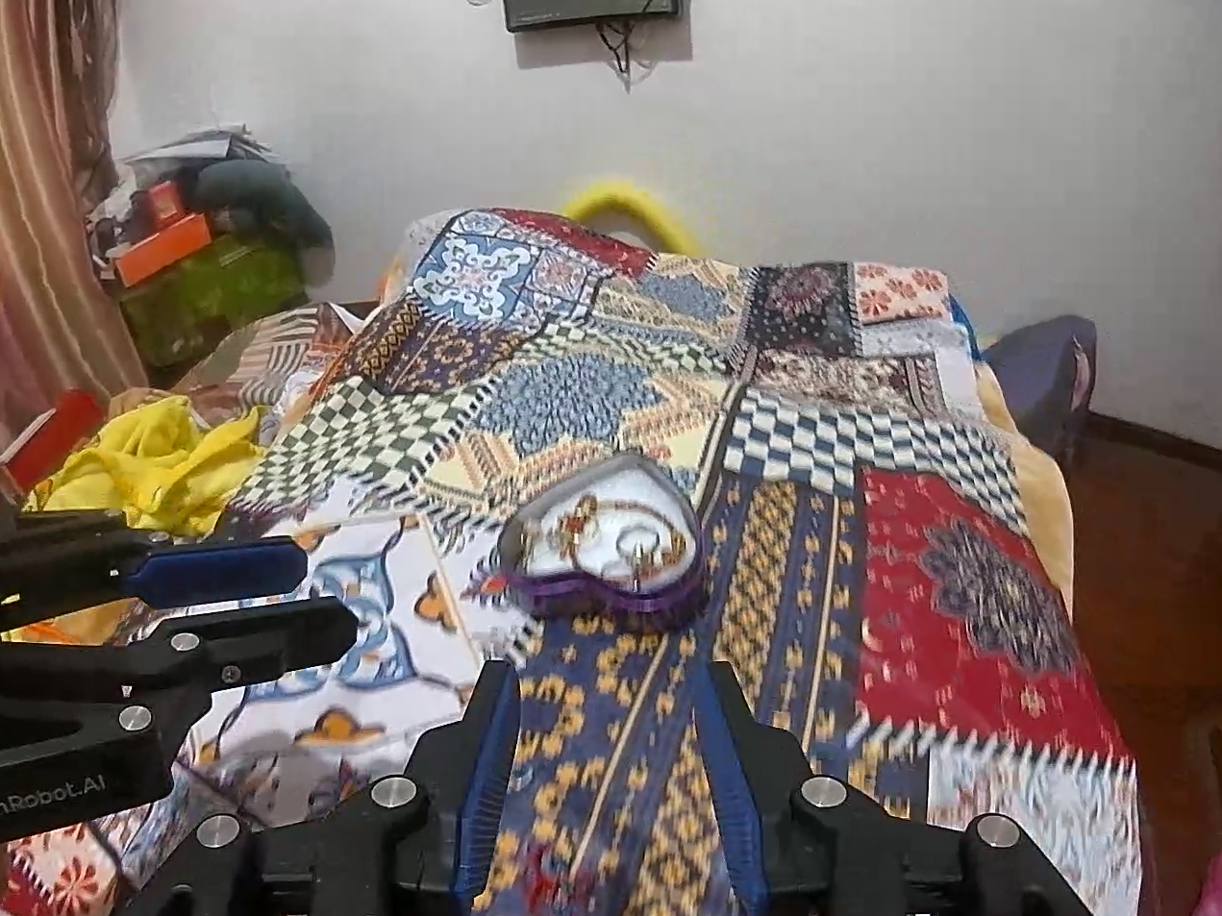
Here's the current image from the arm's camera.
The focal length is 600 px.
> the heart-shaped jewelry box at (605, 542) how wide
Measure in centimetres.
10.1
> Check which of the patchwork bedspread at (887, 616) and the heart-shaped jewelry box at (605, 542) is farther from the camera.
heart-shaped jewelry box
